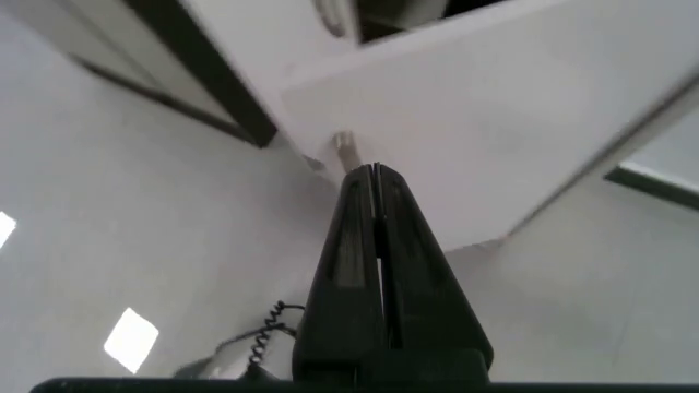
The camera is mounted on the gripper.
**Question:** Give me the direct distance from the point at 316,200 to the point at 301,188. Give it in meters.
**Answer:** ~0.06 meters

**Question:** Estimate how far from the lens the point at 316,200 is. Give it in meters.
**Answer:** ~1.04 meters

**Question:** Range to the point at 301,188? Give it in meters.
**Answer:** ~1.06 meters

